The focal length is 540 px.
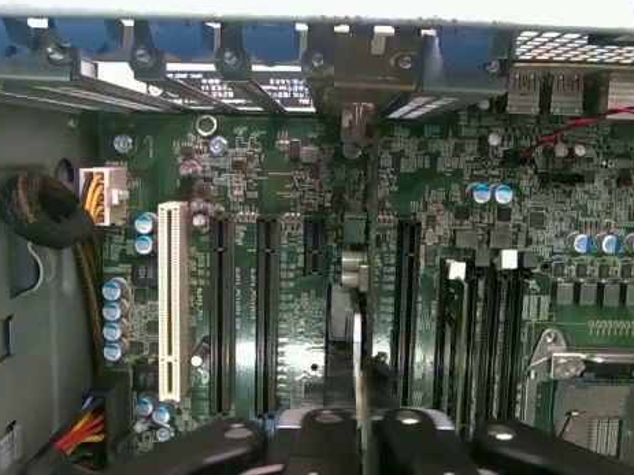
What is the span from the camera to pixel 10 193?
0.176 m

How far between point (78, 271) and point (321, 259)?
10.5cm

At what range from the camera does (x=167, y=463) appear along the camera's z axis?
0.305 ft

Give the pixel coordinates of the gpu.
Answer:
[356, 378]

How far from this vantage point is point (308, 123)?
0.761 feet

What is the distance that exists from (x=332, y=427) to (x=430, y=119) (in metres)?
0.158

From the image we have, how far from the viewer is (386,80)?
123 mm

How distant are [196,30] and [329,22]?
0.040 m

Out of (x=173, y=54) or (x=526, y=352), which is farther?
(x=526, y=352)

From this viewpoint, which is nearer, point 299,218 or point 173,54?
point 173,54

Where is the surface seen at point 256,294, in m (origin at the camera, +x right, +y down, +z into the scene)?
(-0.027, 0.025, 0.243)

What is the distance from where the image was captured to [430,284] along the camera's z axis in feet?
0.790

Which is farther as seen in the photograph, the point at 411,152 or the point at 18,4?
the point at 411,152

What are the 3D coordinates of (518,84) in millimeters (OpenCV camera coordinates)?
(81, -62, 211)

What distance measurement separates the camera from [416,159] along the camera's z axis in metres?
0.233

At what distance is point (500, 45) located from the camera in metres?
0.119

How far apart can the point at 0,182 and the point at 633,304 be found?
25.5 cm

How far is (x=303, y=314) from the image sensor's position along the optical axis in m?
0.244
